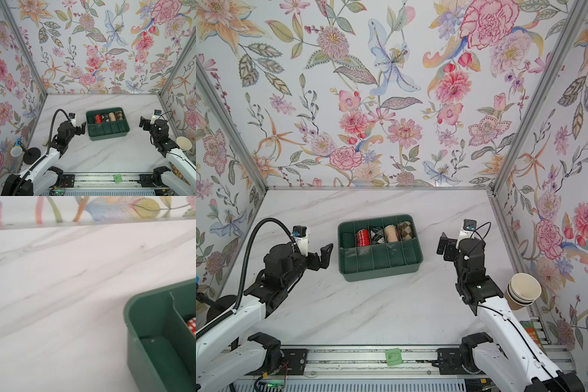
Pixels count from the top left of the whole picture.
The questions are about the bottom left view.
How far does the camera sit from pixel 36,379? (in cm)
That's 28.9 cm.
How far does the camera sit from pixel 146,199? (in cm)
That's 54.6 cm.
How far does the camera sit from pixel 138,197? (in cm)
That's 54.0 cm.
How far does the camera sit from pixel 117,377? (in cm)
That's 28.5 cm.
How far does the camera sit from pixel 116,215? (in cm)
That's 55.6 cm.
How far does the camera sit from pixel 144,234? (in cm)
That's 48.6 cm.
